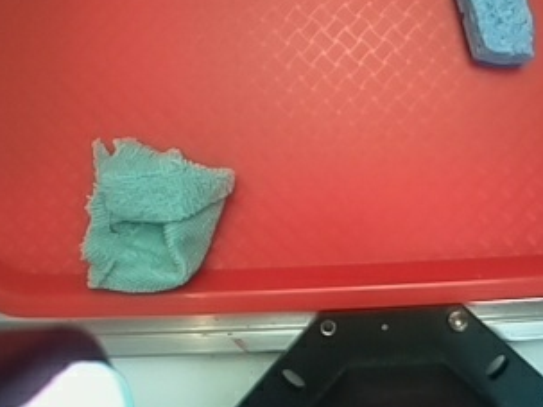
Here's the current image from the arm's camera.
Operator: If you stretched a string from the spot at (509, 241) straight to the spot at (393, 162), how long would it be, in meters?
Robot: Approximately 0.068m
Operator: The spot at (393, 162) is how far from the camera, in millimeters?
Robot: Approximately 282mm
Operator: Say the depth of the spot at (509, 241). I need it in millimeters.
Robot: Approximately 277mm
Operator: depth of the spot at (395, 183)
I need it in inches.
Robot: Approximately 11.1in
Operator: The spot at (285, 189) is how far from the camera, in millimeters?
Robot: Approximately 287mm
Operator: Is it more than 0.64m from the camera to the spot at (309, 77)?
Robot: No
